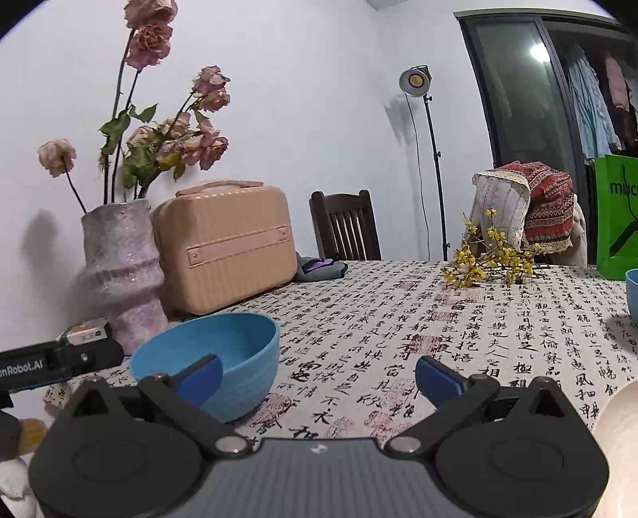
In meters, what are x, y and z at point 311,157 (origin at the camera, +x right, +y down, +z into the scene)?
(-0.035, -0.499, 1.058)

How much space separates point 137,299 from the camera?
40.9cm

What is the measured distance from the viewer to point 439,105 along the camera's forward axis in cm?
159.1

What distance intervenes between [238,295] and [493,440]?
1.941 feet

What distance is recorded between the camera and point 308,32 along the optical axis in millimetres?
984

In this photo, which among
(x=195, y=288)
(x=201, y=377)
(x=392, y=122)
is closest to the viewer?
(x=201, y=377)

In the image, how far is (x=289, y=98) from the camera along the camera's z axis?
0.936 meters

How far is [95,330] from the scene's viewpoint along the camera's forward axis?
395 millimetres

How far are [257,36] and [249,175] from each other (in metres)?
0.585

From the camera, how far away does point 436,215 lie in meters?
1.790

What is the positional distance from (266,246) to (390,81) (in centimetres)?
180.4

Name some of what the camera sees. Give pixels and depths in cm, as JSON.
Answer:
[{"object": "dark wooden chair", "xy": [345, 225], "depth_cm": 120.7}, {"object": "floor lamp", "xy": [417, 82], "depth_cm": 141.2}, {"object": "worktop", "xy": [479, 319], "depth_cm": 39.2}]

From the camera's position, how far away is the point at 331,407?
262 millimetres

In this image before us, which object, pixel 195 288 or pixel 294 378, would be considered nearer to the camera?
pixel 294 378

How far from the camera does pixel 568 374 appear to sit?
21.8cm

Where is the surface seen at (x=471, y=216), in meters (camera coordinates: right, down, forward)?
(0.696, -0.329, 1.218)

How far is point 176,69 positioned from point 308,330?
770 millimetres

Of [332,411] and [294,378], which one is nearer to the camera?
[332,411]
